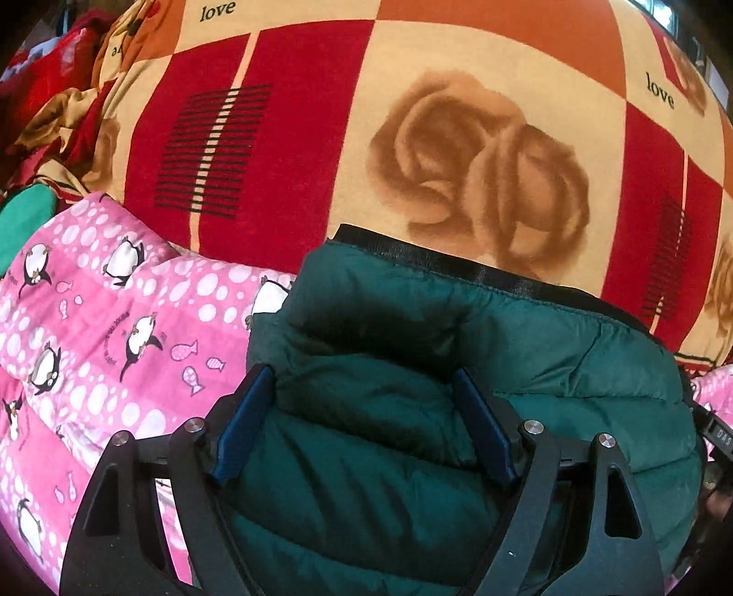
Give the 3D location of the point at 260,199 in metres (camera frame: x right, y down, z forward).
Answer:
(-0.088, -0.088, 0.223)

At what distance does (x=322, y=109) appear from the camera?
7.81 inches

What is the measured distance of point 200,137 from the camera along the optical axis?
21.5 cm

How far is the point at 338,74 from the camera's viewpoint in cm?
18.7

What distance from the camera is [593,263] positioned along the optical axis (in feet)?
0.644

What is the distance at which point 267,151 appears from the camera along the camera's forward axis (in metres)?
0.213

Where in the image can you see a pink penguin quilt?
[114, 321]

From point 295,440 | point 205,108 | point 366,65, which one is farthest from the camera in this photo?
point 205,108

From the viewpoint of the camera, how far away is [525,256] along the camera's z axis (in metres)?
0.206

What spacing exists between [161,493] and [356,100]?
0.306 m

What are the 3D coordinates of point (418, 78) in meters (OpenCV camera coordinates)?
(0.045, -0.182, 0.176)

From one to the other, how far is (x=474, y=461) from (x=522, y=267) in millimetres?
174

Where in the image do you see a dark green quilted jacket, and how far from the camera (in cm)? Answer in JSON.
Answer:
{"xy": [550, 357], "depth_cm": 10.9}

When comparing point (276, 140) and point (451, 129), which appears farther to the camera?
point (276, 140)

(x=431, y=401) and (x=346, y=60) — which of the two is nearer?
(x=431, y=401)

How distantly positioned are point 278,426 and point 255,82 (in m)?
0.291

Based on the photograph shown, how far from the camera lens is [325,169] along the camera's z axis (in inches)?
8.27

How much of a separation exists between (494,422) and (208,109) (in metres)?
0.338

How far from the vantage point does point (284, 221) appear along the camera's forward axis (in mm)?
225
